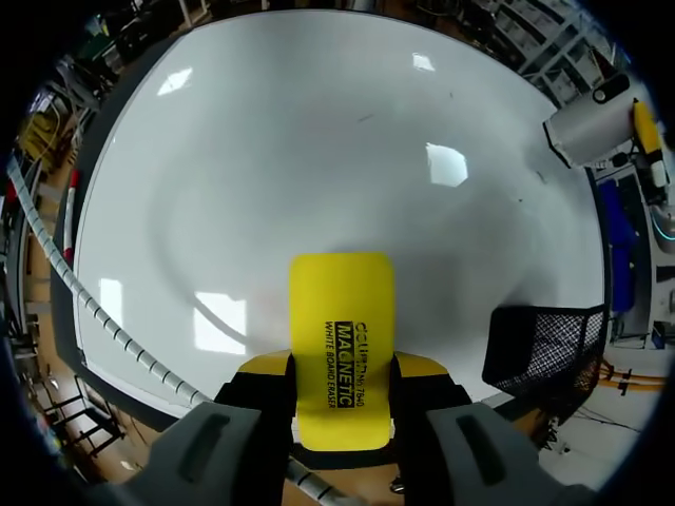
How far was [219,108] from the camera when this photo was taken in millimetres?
155

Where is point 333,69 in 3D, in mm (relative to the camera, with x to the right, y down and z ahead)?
(-10, -203, 174)

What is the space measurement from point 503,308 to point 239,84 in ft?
1.113

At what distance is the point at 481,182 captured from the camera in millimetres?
175

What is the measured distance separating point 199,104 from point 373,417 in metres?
0.293

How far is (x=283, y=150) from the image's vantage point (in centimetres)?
15.6

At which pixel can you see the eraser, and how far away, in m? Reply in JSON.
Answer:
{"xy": [340, 337], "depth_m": 0.091}

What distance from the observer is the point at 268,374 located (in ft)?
0.243

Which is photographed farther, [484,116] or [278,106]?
[484,116]

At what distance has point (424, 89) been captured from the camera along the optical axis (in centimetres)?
18.4

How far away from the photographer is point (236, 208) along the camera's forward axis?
5.75 inches

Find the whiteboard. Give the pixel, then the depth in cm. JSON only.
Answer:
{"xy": [317, 158], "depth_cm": 15.8}

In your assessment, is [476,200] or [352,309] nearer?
[352,309]

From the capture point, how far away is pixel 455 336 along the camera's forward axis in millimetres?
153

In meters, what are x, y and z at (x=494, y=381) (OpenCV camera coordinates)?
(0.134, 0.109, 0.141)

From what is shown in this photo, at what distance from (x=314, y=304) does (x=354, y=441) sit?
74 mm

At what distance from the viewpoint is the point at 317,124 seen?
16.2 centimetres

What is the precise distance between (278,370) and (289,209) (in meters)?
0.108

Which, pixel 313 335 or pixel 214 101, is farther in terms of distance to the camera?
pixel 214 101
